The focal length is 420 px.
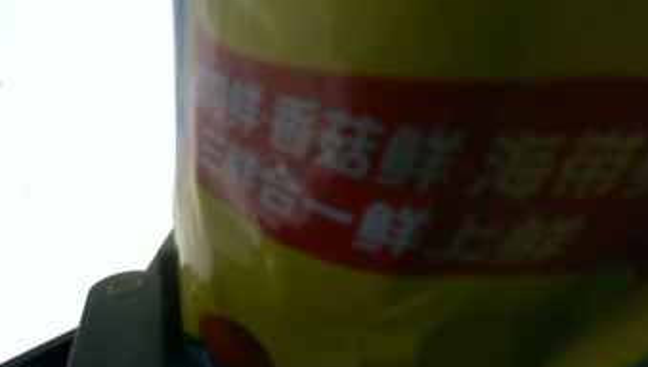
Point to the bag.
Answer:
(438,174)

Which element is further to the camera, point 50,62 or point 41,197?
point 41,197

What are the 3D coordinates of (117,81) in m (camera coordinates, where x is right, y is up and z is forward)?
(-0.137, 0.068, 0.266)

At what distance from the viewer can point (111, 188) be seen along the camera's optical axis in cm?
33.1

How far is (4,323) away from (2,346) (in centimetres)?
2.9

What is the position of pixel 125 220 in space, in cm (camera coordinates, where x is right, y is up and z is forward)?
(-18.8, -3.5, 38.0)

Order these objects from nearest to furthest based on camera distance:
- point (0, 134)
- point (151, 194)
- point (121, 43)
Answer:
point (0, 134), point (121, 43), point (151, 194)

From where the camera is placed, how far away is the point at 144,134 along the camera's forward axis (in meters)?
0.334

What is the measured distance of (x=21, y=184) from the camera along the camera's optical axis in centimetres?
23.3

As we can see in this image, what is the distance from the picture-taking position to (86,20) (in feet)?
0.710

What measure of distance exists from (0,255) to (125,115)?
0.399 ft

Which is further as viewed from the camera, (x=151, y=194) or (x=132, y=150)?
(x=151, y=194)

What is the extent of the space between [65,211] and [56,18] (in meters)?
0.148

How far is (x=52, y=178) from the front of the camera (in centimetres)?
25.6

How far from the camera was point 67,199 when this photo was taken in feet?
0.928

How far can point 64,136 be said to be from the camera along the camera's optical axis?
0.807 feet

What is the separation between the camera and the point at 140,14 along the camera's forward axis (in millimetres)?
254

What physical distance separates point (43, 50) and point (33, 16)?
0.063 ft
